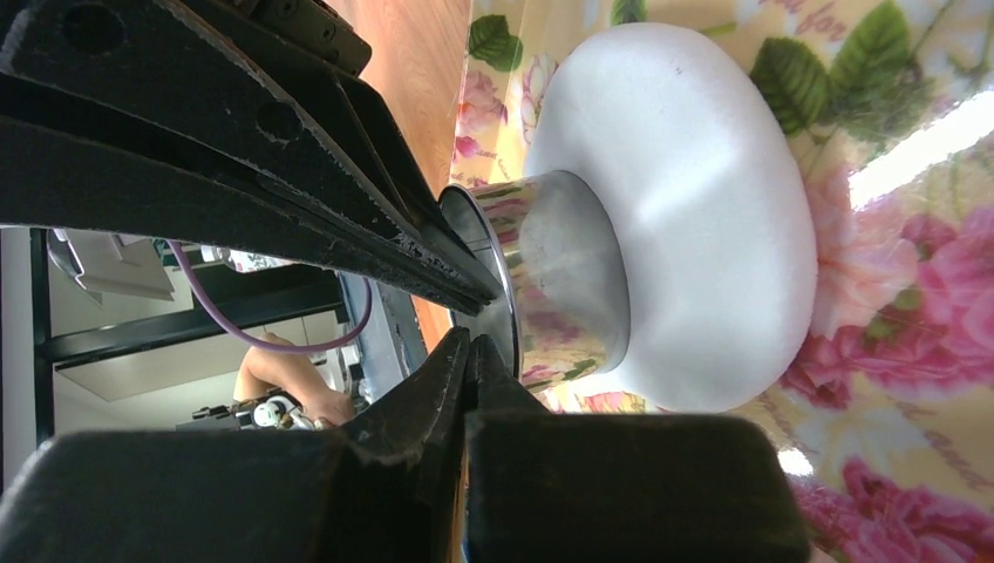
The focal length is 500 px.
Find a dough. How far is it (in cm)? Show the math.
Location: (703, 211)
Edges: (601, 33), (759, 393)
Apparent size = √((759 − 601)² + (393 − 33)²) = 393 px
True size ≈ 8.2 cm
Distance from the camera = focal length × true size ÷ apparent size = 500 × 8.2 ÷ 393 = 10.4 cm
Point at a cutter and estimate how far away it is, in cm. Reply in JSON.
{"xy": [574, 282], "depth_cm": 12.7}
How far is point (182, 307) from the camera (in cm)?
435.1
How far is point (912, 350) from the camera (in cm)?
7.7
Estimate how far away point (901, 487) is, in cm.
8.3
